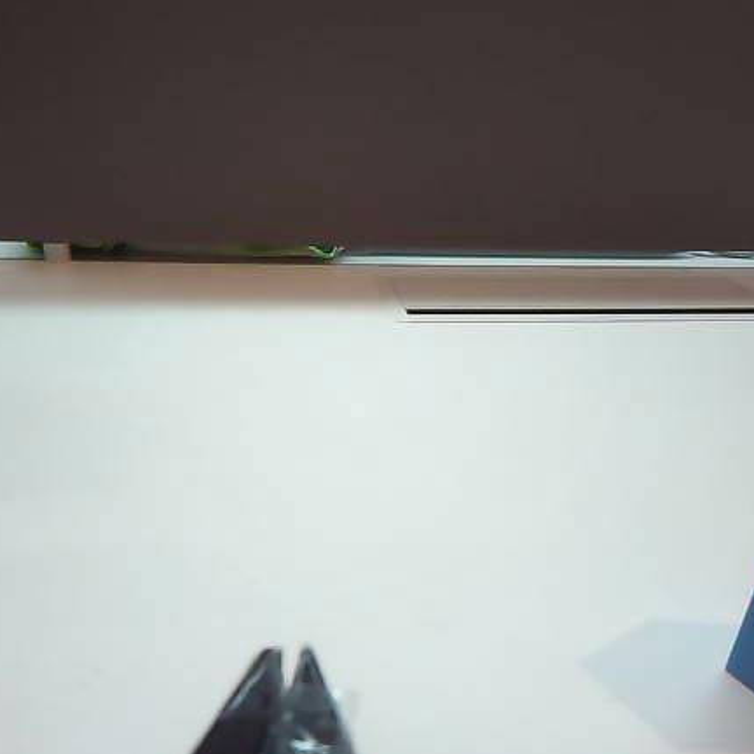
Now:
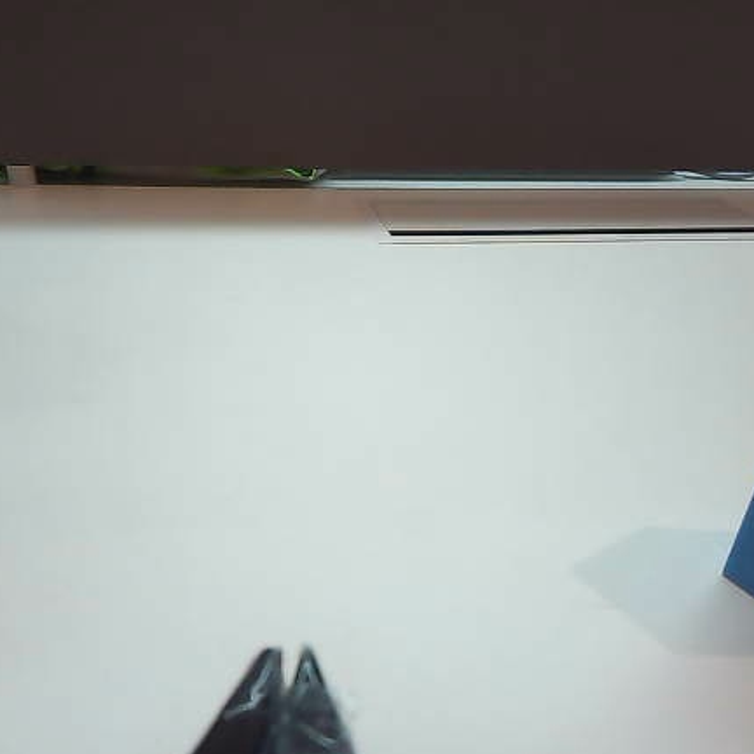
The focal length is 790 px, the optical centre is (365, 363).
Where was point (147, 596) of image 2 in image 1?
[170, 681]
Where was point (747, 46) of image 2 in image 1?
[752, 135]
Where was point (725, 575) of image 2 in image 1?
[727, 670]
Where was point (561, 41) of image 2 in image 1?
[571, 131]
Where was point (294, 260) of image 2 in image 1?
[313, 339]
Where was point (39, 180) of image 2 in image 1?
[73, 257]
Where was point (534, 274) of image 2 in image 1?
[546, 355]
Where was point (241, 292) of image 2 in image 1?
[263, 371]
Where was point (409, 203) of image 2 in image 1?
[425, 280]
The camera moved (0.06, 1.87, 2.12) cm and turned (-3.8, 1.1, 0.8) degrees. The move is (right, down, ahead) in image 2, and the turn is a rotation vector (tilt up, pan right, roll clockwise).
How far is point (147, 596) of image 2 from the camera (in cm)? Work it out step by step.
In image 1: (170, 681)
Lens distortion: small
Without the rotation = (170, 681) rotated by (3.8, -1.1, -0.8) degrees = (163, 626)
Disparity in y = 626 - 596 = 30 px
Pixels from centre = 626 - 363 = 263 px
Depth = (focal length * move down - pixels from centre * move ahead) / disparity = (790 * 1.87 - 263 * 2.12) / 30 = (1477.3 - 557.56) / 30 = 919.74 / 30 = 30.7 cm
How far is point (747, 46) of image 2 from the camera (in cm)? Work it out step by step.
In image 1: (752, 135)
Lens distortion: small
Without the rotation = (752, 135) rotated by (3.8, -1.1, -0.8) degrees = (738, 74)
Disparity in y = 74 - 46 = 28 px
Pixels from centre = 74 - 363 = -289 px
Depth = (focal length * move down - pixels from centre * move ahead) / disparity = (790 * 1.87 - (-289) * 2.12) / 28 = (1477.3 - (-612.68)) / 28 = 2089.98 / 28 = 74.6 cm
